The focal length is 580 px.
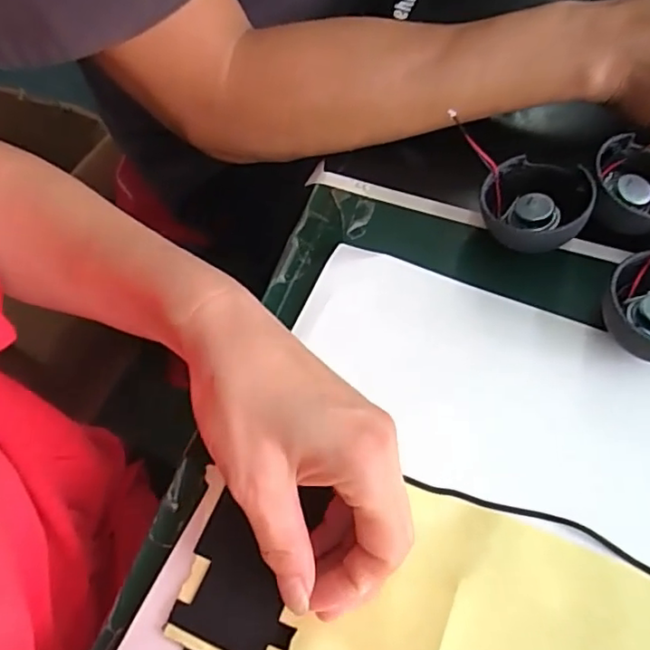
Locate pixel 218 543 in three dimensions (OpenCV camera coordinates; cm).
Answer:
(-5.1, 10.4, 27.8)

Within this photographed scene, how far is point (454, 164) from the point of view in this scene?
0.385m

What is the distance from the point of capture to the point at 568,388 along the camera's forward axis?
0.319 meters

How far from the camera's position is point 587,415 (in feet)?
1.026

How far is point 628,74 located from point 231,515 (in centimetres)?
33.7

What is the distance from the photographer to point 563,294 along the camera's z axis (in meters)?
0.340

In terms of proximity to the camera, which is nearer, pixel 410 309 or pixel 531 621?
pixel 531 621

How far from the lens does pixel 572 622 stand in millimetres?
256

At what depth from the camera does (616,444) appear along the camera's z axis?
30.6cm

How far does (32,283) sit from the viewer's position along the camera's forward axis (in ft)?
1.040

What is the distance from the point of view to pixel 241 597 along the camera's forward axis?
0.267m

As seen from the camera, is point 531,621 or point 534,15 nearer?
point 531,621

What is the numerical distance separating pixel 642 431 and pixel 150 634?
0.862 feet

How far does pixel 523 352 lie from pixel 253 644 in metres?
0.202

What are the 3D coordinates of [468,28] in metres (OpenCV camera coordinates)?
(0.089, -0.185, 0.364)

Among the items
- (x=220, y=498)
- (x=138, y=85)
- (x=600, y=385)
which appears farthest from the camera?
(x=138, y=85)

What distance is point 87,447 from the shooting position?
0.337 metres

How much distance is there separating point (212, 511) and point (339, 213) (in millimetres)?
199

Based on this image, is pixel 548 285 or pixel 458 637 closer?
pixel 458 637

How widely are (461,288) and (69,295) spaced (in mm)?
217

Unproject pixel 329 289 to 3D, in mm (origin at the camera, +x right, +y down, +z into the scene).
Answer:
(2, -21, 347)

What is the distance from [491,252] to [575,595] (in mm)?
194

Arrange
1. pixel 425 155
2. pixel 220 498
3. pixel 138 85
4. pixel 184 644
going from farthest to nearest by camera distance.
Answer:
1. pixel 425 155
2. pixel 138 85
3. pixel 220 498
4. pixel 184 644
